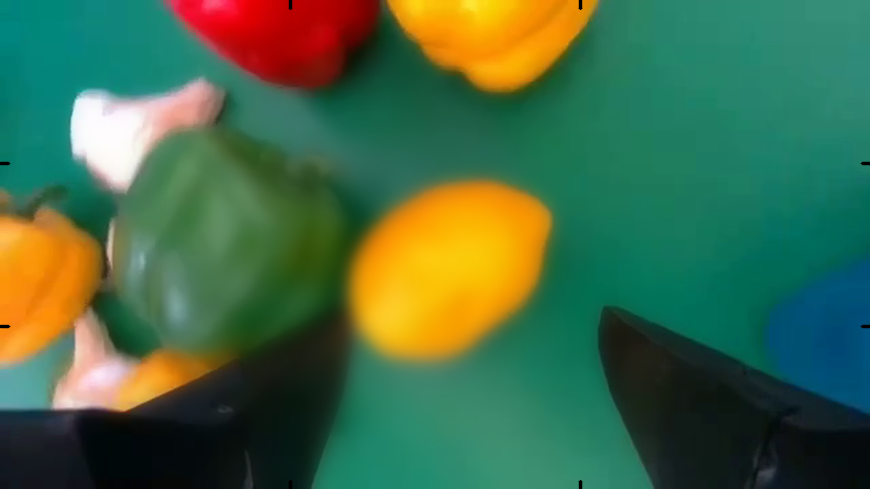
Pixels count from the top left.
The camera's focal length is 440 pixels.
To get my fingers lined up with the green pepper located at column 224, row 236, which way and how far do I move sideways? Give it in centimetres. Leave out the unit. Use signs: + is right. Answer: -8.1
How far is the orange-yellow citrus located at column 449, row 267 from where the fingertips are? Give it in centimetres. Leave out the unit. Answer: 2.8
